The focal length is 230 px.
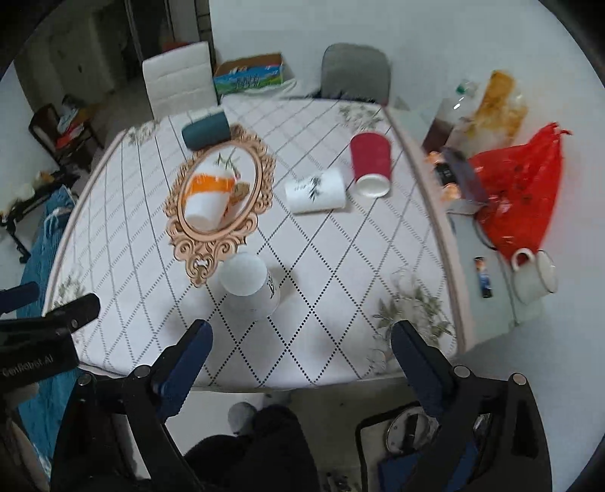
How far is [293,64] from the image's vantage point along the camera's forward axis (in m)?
0.972

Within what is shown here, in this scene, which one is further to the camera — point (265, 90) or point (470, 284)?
point (265, 90)

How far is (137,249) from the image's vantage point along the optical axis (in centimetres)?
34.6

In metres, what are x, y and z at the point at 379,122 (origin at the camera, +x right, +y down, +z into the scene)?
(0.217, -0.372, 0.544)

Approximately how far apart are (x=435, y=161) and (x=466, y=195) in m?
0.111

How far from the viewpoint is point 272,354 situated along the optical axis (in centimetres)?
28.8

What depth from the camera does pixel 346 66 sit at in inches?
37.31

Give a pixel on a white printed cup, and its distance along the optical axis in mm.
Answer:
(315,191), 329 mm

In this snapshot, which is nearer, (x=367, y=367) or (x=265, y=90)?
(x=367, y=367)

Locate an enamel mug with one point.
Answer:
(537, 276)

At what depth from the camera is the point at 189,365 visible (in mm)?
86

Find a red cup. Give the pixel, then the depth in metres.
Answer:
(370, 162), 0.364 metres

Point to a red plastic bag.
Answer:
(518, 193)

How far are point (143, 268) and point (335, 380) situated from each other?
34.8 centimetres

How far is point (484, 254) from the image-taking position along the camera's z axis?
0.373 m

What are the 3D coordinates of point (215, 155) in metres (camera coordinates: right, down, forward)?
(-0.187, -0.220, 0.452)

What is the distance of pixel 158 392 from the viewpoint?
0.062m

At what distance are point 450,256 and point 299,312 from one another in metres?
0.288

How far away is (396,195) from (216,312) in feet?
1.255

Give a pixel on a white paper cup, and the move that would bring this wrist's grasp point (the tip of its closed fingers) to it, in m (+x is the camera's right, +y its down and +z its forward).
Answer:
(247, 285), offset (-0.055, -0.007, 0.101)

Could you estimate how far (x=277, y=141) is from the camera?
0.477m

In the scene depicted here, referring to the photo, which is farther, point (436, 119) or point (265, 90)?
point (265, 90)

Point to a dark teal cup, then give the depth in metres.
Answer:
(206, 130), 0.411 metres
